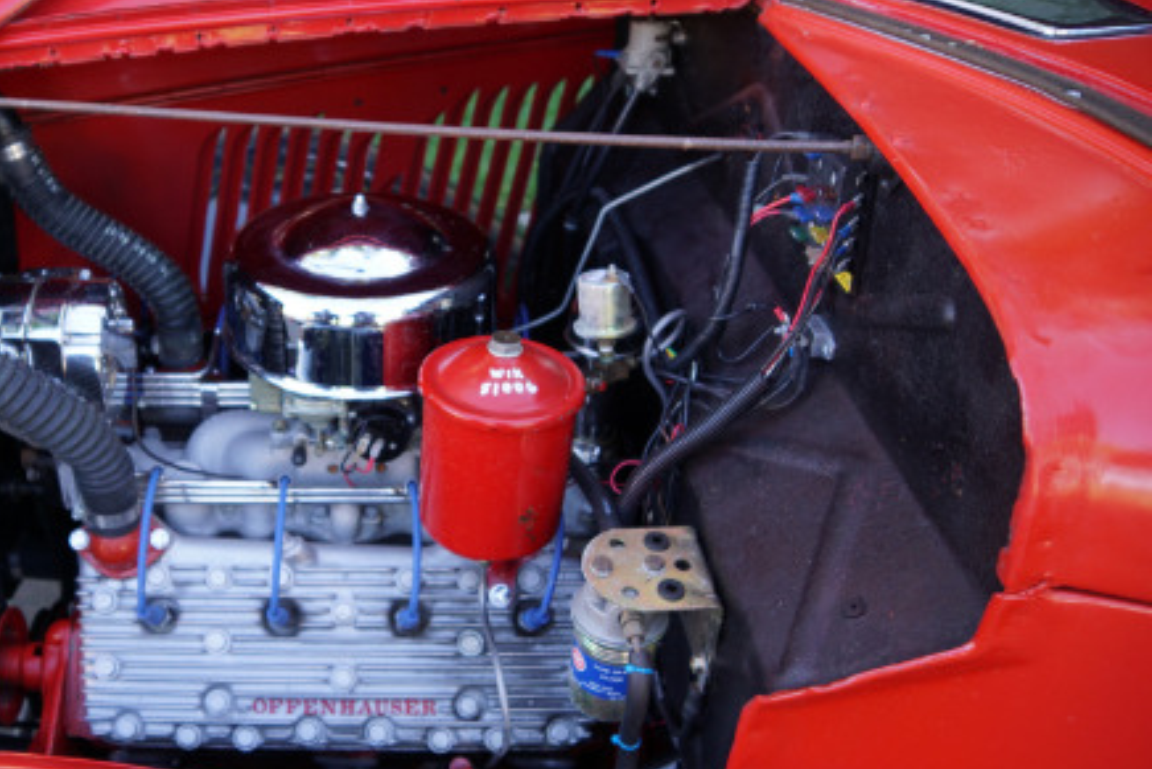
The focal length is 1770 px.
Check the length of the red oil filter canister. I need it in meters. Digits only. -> 0.21
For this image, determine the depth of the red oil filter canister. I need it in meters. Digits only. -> 1.65
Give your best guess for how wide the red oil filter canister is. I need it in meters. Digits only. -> 0.14
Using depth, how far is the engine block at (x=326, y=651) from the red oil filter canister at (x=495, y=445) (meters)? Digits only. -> 0.36
